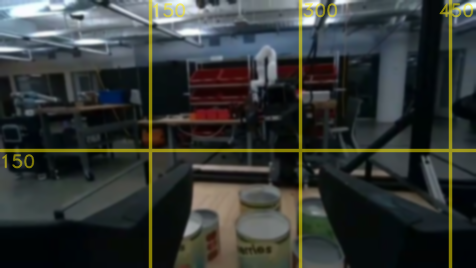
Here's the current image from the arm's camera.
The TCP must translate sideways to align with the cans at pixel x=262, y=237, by 1.5 cm to the right.
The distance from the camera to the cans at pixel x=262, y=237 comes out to 26.9 cm.
